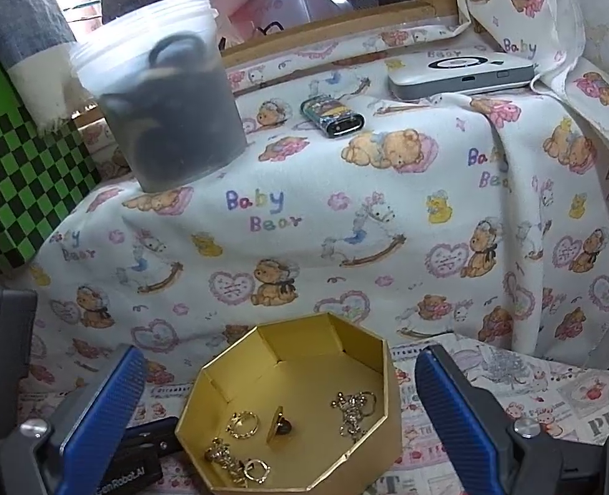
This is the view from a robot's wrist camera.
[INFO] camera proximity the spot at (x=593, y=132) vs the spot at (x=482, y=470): the spot at (x=482, y=470)
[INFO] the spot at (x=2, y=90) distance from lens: 18.4 cm
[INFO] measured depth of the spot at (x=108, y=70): 17.3 cm
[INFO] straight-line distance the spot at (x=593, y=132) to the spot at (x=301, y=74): 20.9 cm
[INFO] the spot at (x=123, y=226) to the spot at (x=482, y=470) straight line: 21.2 cm
